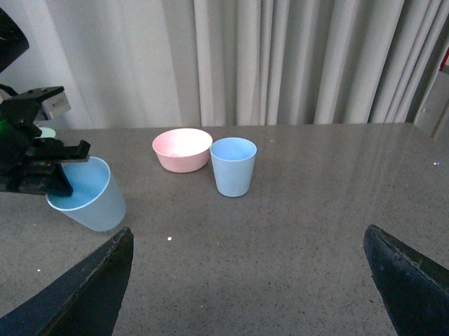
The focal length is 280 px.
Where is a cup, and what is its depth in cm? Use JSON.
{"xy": [233, 154], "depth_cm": 50.1}
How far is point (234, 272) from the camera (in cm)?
35.9
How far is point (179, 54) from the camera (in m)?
0.62
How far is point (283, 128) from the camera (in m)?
0.72
